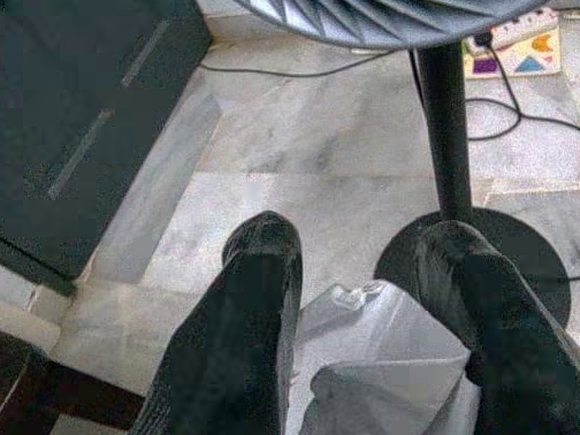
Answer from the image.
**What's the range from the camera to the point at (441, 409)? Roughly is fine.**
In this image, the depth of the point at (441, 409) is roughly 6 centimetres.

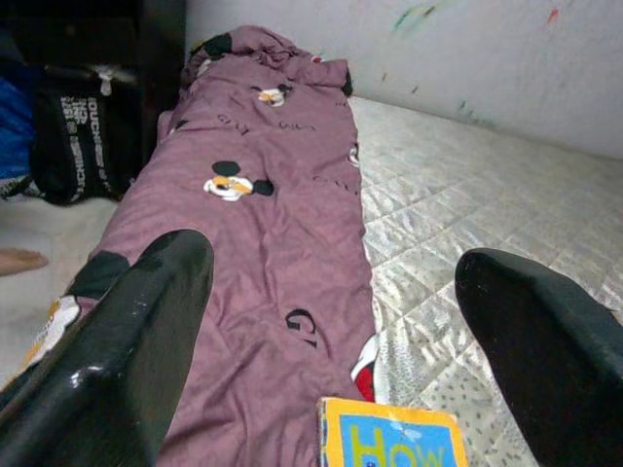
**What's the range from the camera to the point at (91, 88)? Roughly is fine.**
In this image, the depth of the point at (91, 88) is roughly 99 centimetres.

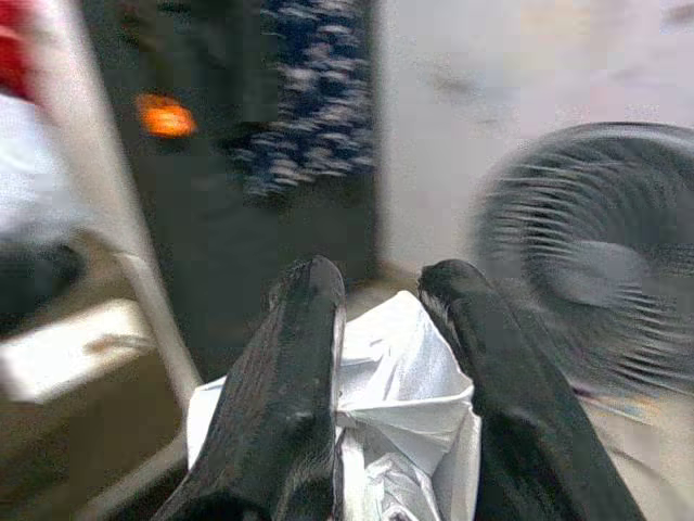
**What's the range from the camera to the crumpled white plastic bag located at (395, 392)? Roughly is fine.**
In this image, the depth of the crumpled white plastic bag located at (395, 392) is roughly 8 centimetres.

